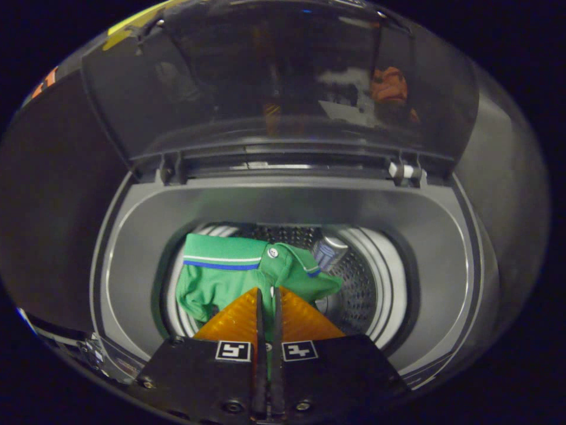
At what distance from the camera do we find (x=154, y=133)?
14.1 centimetres

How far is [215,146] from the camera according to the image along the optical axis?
0.153 m

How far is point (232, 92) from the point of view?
0.118 m

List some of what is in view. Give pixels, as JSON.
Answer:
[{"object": "blue-and-white striped collar", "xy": [223, 261]}, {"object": "dark see-through hinged lid", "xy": [278, 77]}, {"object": "perforated steel drum", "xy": [360, 288]}, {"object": "top-loading washing machine", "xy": [136, 265]}]

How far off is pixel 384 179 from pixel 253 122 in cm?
12.6

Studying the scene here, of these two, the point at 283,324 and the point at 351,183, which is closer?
the point at 283,324

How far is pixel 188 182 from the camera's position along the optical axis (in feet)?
0.524

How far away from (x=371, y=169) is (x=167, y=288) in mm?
256

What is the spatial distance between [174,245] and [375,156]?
0.242 meters

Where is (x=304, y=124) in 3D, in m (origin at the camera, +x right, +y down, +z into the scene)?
(0.019, -0.082, 0.140)

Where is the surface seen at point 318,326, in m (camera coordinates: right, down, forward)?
(0.020, 0.071, 0.085)

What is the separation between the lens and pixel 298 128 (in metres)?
0.143

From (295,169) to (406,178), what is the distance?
104mm

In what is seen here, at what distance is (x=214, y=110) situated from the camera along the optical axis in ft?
0.427

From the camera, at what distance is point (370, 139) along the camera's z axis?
141 millimetres

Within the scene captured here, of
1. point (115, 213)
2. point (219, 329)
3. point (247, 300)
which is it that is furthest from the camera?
point (115, 213)

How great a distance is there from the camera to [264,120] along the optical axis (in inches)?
5.48

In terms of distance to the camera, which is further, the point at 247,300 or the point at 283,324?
the point at 247,300
